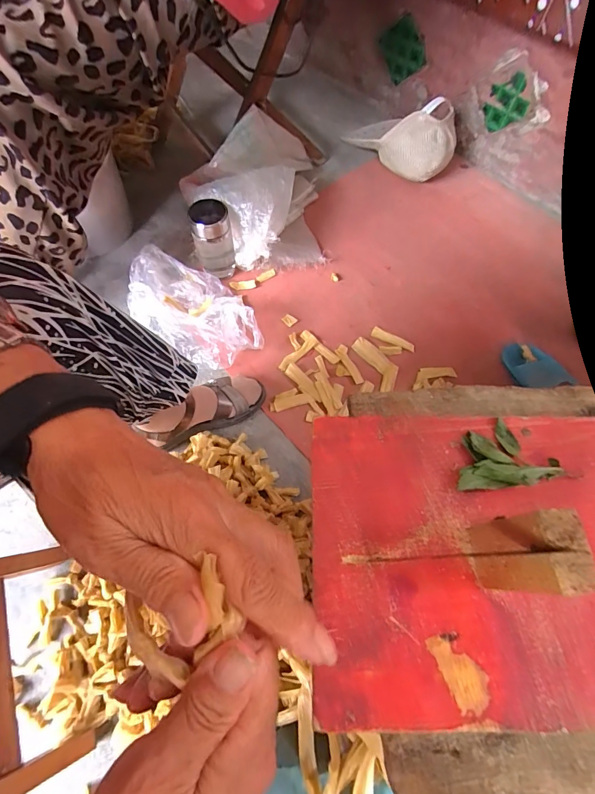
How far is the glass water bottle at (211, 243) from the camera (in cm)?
78.9
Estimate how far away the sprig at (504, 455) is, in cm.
24.3
